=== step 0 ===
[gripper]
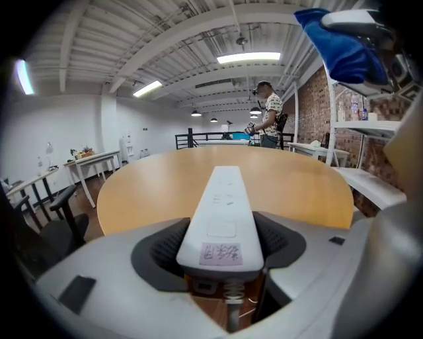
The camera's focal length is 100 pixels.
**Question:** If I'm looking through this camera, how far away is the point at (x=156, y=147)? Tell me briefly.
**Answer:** The depth of the point at (x=156, y=147) is 3.44 meters.

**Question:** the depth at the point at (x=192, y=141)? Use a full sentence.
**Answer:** The camera is separated from the point at (x=192, y=141) by 3.70 meters.

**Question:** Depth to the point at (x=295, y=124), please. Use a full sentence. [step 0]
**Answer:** The image puts the point at (x=295, y=124) at a depth of 2.45 meters.

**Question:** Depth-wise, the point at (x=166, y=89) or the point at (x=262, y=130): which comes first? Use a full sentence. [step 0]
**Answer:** Checking the point at (x=166, y=89) against the point at (x=262, y=130), the one with less depth is the point at (x=262, y=130).

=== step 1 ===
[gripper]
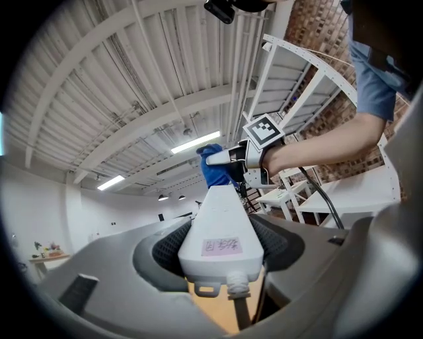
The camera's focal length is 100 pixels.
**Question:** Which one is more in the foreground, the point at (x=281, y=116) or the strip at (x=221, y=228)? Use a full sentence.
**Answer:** Between the point at (x=281, y=116) and the strip at (x=221, y=228), the one closer to the camera is the strip at (x=221, y=228).

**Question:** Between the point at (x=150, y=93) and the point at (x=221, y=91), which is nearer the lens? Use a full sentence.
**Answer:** The point at (x=221, y=91) and the point at (x=150, y=93) differ in depth, and the closer of them is the point at (x=150, y=93).

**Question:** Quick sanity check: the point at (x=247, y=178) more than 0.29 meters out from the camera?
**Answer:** No

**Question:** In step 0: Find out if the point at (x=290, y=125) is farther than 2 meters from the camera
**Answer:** Yes

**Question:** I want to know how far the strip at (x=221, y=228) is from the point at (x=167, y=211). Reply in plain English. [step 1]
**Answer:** Straight-line distance, the strip at (x=221, y=228) to the point at (x=167, y=211): 5.17 meters.

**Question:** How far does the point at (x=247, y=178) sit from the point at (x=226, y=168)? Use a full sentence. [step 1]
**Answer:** The real-world distance between the point at (x=226, y=168) and the point at (x=247, y=178) is approximately 0.06 meters.

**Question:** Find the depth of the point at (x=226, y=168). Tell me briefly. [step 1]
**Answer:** The depth of the point at (x=226, y=168) is 0.24 meters.

